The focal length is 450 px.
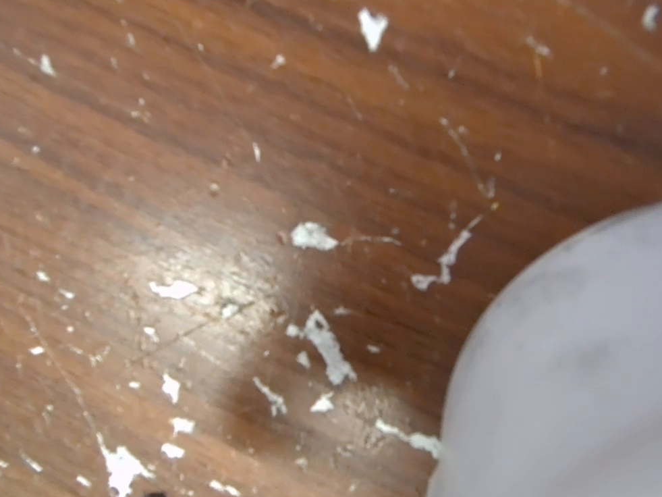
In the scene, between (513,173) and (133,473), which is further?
(133,473)

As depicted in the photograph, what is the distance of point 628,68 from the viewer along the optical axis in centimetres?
7.4

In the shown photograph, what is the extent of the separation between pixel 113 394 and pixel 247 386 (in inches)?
1.43

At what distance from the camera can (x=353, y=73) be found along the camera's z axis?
8.1cm

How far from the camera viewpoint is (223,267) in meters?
0.10

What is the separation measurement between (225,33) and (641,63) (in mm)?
69

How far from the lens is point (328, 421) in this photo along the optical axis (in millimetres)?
102

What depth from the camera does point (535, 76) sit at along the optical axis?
76 mm

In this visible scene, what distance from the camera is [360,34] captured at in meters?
0.08

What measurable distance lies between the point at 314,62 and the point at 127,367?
3.09 inches

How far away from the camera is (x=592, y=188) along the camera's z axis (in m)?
0.08

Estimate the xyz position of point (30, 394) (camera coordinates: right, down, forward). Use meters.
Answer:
(-0.080, 0.036, 0.116)

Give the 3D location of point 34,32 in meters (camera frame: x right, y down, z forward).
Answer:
(-0.059, -0.040, 0.089)

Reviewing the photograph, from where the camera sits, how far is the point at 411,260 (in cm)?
8.8

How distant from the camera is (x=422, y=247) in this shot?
3.44 inches

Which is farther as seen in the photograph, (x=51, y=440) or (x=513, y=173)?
(x=51, y=440)

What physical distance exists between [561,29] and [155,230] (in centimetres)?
8.2

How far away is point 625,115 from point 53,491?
16.0cm

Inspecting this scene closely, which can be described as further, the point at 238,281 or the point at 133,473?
the point at 133,473

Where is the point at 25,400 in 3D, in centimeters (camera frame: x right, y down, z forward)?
(-8.2, 3.8, 11.7)

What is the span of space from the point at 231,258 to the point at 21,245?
0.172 feet
